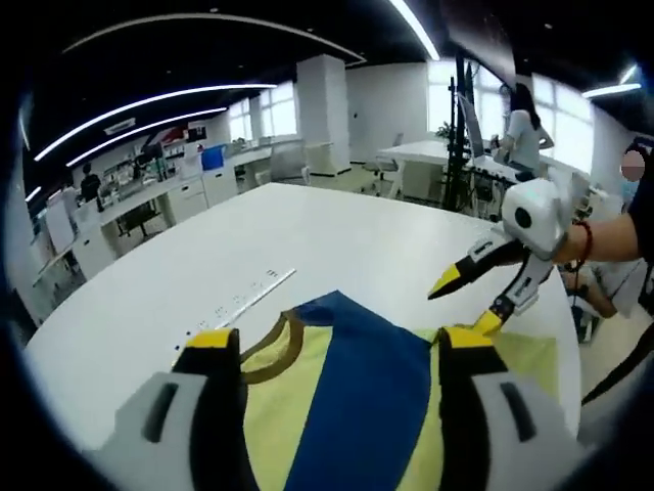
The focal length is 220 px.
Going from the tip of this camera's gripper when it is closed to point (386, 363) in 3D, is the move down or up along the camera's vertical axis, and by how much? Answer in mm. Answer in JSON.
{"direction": "down", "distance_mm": 99}

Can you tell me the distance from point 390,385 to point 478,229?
1.622 feet

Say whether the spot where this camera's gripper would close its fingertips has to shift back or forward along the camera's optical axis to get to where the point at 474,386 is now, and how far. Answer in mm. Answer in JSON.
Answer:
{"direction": "back", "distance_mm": 72}

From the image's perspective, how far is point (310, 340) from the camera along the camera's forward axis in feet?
0.880

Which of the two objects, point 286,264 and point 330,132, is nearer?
point 286,264

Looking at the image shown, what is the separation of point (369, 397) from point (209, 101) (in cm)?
755.0

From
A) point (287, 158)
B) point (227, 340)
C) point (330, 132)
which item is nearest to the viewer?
point (227, 340)

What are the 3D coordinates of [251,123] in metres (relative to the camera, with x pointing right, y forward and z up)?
(-2.628, 5.617, 3.634)

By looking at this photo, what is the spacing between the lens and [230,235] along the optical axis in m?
0.564

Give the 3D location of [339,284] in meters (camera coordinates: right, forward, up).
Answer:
(0.006, 0.371, -0.078)

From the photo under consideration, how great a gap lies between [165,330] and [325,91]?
4.565m

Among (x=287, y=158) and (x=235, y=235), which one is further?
(x=287, y=158)

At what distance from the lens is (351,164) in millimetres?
5081

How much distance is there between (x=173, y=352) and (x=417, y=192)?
3326 millimetres

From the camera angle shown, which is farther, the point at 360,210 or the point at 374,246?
the point at 360,210

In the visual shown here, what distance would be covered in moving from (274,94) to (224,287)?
6378 millimetres

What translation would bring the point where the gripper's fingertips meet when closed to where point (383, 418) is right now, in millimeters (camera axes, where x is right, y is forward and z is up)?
(52, 40, -137)

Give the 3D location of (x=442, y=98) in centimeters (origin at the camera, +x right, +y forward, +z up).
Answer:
(223.5, 339.2, 296.9)

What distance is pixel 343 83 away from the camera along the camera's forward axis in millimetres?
3862

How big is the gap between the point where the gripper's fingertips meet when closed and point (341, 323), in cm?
17.4

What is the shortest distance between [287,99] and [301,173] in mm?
3905

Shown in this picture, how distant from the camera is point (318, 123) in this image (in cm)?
400.5

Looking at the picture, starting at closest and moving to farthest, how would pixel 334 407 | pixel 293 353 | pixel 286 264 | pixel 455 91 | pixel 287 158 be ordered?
1. pixel 334 407
2. pixel 293 353
3. pixel 286 264
4. pixel 455 91
5. pixel 287 158

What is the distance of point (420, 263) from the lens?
16.01 inches

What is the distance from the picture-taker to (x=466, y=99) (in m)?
0.575

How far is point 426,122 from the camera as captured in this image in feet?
12.601

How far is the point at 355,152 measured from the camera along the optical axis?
506.9cm
